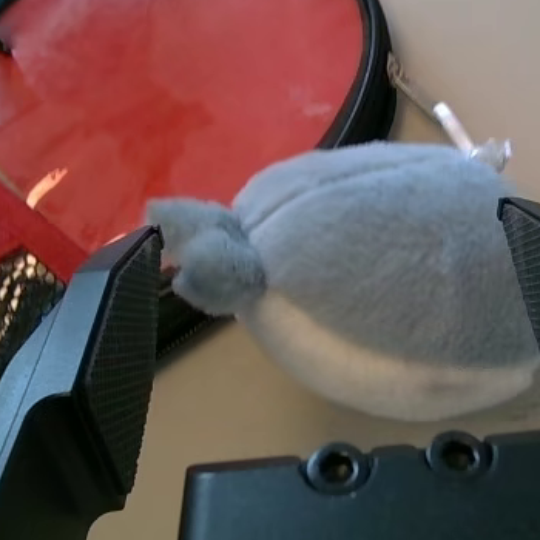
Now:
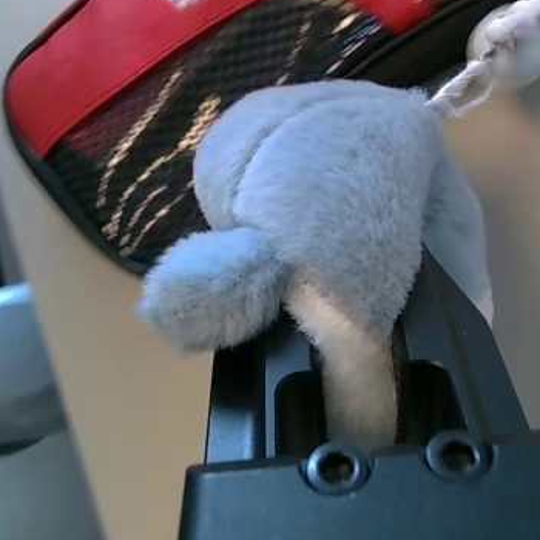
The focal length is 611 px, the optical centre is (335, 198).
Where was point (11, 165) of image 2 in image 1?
out of view
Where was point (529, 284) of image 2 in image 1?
out of view
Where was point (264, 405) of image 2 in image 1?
on the gripper
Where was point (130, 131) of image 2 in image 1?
out of view
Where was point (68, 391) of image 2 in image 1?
out of view
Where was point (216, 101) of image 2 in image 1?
out of view
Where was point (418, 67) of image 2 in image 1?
hidden
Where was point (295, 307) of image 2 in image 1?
moved
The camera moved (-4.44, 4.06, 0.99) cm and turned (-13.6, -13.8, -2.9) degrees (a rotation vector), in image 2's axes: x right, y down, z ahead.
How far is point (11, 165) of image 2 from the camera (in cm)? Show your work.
In image 1: out of view, so can't triangulate
Estimated depth ~ 28.2 cm
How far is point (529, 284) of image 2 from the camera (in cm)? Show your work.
In image 1: out of view, so can't triangulate
Estimated depth ~ 19.2 cm
